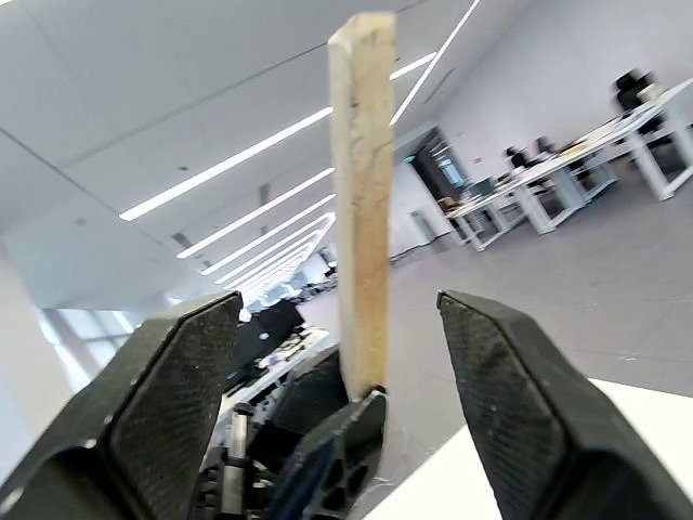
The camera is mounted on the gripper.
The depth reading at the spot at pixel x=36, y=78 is 159.4 cm.
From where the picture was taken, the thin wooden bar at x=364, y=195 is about 8.9 cm away.
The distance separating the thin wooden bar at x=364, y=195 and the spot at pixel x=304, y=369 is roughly 8.9 cm.
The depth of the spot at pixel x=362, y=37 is 7.7 cm.
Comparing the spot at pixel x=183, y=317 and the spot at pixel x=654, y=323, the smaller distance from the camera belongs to the spot at pixel x=183, y=317.
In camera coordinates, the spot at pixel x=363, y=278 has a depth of 10.0 cm.
